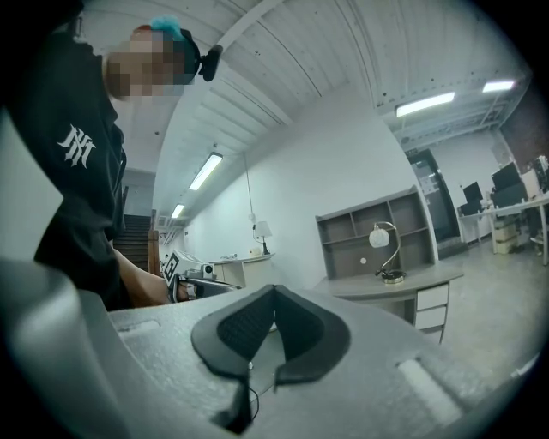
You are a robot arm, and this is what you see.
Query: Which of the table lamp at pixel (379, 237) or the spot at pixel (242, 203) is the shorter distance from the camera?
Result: the table lamp at pixel (379, 237)
